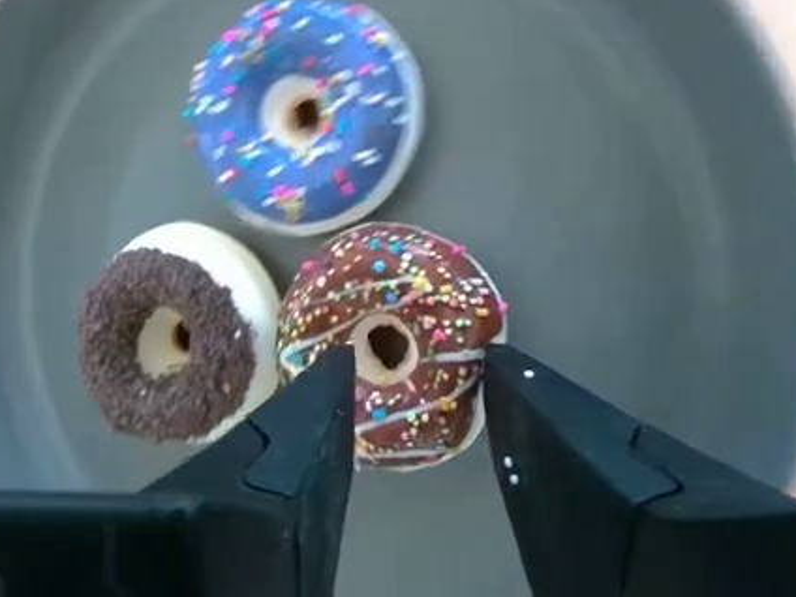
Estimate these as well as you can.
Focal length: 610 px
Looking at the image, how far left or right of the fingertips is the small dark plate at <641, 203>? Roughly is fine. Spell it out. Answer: five centimetres right
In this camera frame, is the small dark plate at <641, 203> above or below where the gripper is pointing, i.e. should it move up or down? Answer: up
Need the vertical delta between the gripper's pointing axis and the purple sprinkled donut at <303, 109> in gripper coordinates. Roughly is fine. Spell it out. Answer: four centimetres up
